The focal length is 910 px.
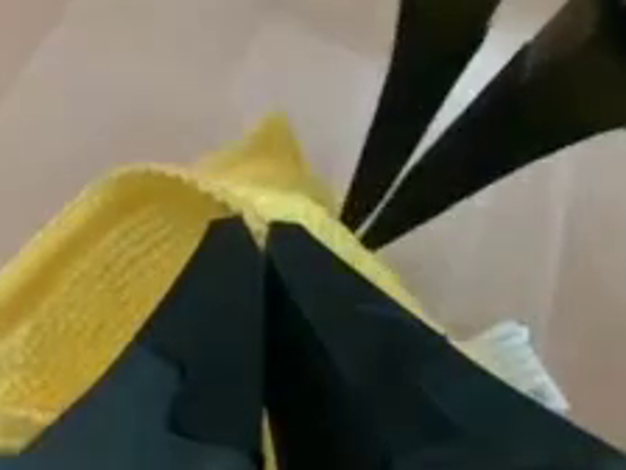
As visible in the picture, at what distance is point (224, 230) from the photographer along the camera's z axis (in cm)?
10.5

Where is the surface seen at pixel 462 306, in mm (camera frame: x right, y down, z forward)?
(34, 16, 226)

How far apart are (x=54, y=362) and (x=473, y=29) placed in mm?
97

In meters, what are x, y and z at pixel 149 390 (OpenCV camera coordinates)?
(-0.012, 0.011, 0.068)

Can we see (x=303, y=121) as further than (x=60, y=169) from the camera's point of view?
Yes

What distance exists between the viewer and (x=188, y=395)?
6.8cm

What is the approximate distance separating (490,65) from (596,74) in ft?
0.352

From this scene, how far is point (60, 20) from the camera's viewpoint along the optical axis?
0.743ft

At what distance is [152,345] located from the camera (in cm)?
7.5

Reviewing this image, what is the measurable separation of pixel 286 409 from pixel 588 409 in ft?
0.511

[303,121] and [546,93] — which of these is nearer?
[546,93]

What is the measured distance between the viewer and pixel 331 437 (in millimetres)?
71

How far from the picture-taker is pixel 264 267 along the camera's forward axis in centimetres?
9.6

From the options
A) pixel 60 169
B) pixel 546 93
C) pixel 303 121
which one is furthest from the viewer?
pixel 303 121

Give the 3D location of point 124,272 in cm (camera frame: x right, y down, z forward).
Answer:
(-3.5, 0.7, 16.8)

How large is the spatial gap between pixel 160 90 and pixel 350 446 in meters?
0.173

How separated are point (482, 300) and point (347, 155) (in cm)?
4.8

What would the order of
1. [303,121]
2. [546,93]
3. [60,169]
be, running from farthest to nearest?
[303,121]
[60,169]
[546,93]

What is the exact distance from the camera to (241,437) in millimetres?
63

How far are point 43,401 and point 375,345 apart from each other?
0.328 feet

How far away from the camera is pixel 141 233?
0.169 m

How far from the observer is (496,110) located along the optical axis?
17.9 cm

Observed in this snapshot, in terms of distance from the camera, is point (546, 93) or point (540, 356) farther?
point (540, 356)
